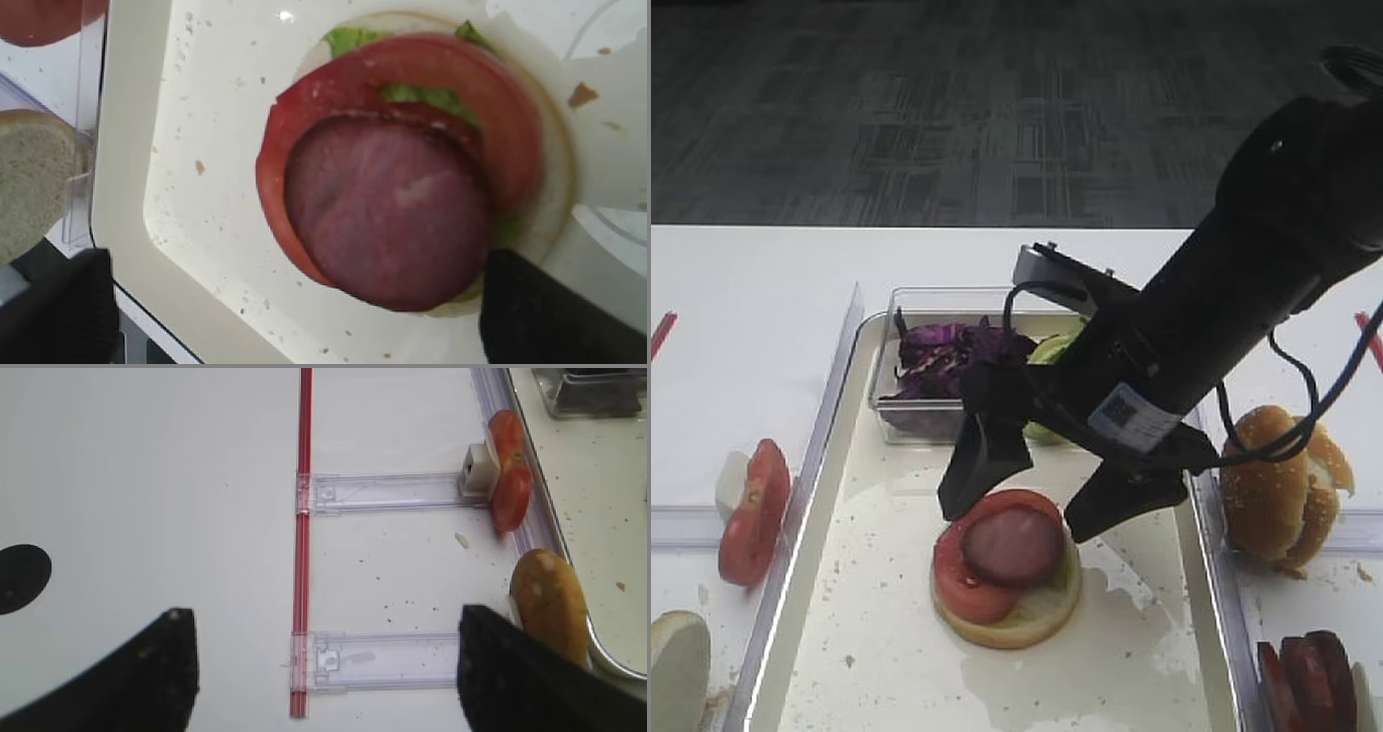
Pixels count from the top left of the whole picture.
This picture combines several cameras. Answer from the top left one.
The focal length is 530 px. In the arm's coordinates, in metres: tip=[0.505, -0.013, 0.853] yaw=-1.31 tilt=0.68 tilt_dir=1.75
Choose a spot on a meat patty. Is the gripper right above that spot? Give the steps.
Meat patty: pixel (385, 209)
Where the gripper would land: (375, 235)
Offset right in the image ≈ 0.002 m
Offset up in the image ≈ 0.008 m
Image right, in the arm's axes = (cos(yaw), sin(yaw)) = (cos(-1.31), sin(-1.31)) = (0.258, -0.966)
Image up, in the arm's axes = (-sin(yaw), cos(yaw)) = (0.966, 0.258)
Move = offset right * image right + offset up * image up = 0.002 * (0.258, -0.966) + 0.008 * (0.966, 0.258) = (0.008, 0.000) m
New position = tip + move = (0.505, -0.013) + (0.008, 0.000) = (0.513, -0.013) m
Distance to move = sqrt(0.008^2 + 0.000^2) = 0.008 m
Lined up (within 0.02 m)? 0.008 < 0.02, so yes
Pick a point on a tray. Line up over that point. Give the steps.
Tray: pixel (209, 62)
Where the gripper would land: (375, 235)
Offset right in the image ≈ -0.099 m
Offset up in the image ≈ 0.031 m
Image right, in the arm's axes = (cos(yaw), sin(yaw)) = (cos(-1.31), sin(-1.31)) = (0.258, -0.966)
Image up, in the arm's axes = (-sin(yaw), cos(yaw)) = (0.966, 0.258)
Move = offset right * image right + offset up * image up = -0.099 * (0.258, -0.966) + 0.031 * (0.966, 0.258) = (0.004, 0.104) m
New position = tip + move = (0.505, -0.013) + (0.004, 0.104) = (0.509, 0.091) m
Distance to move = sqrt(0.004^2 + 0.104^2) = 0.104 m
Already lined up (within 0.02 m)? 0.104 >= 0.02, so no
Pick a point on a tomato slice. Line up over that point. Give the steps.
Tomato slice: pixel (472, 100)
Where the gripper would land: (375, 235)
Offset right in the image ≈ 0.017 m
Offset up in the image ≈ 0.038 m
Image right, in the arm's axes = (cos(yaw), sin(yaw)) = (cos(-1.31), sin(-1.31)) = (0.258, -0.966)
Image up, in the arm's axes = (-sin(yaw), cos(yaw)) = (0.966, 0.258)
Move = offset right * image right + offset up * image up = 0.017 * (0.258, -0.966) + 0.038 * (0.966, 0.258) = (0.041, -0.007) m
New position = tip + move = (0.505, -0.013) + (0.041, -0.007) = (0.546, -0.020) m
Distance to move = sqrt(0.041^2 + (-0.007)^2) = 0.042 m
Already lined up (within 0.02 m)? 0.042 >= 0.02, so no
